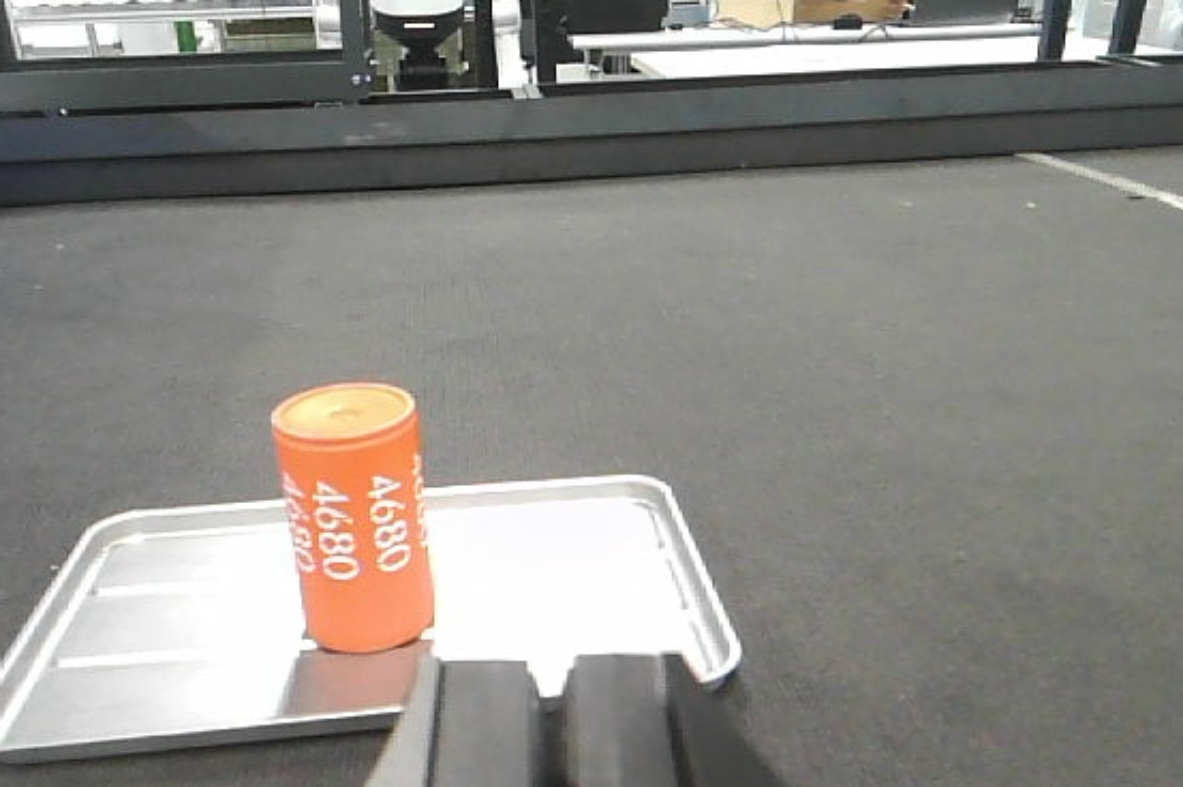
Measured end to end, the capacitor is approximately 9.1 cm.
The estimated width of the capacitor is 4.4 cm.
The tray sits 36.5 cm from the camera.
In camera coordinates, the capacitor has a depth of 33.8 cm.
